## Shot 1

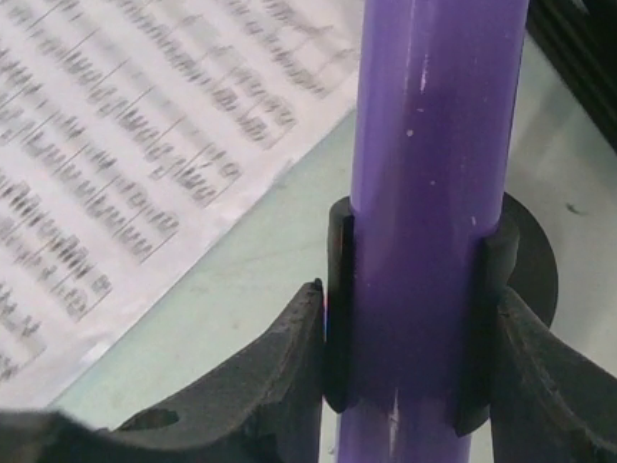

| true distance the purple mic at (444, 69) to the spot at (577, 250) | 24.9 centimeters. |
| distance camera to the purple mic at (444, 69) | 10.8 centimeters. |
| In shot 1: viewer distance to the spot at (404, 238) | 11.8 centimeters. |
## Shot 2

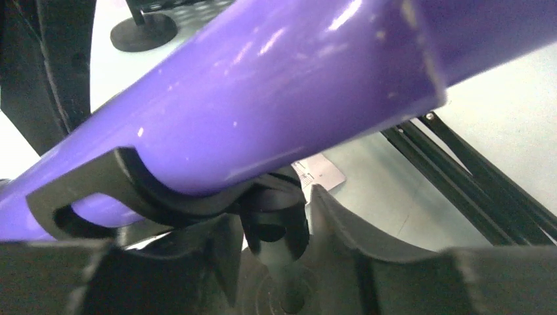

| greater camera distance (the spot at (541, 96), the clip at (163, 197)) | The spot at (541, 96). |
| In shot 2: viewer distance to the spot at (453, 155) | 24.9 centimeters. |
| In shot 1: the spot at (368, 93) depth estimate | 11.7 centimeters. |
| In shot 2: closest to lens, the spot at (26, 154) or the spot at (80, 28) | The spot at (80, 28). |
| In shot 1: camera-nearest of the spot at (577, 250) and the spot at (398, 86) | The spot at (398, 86). |
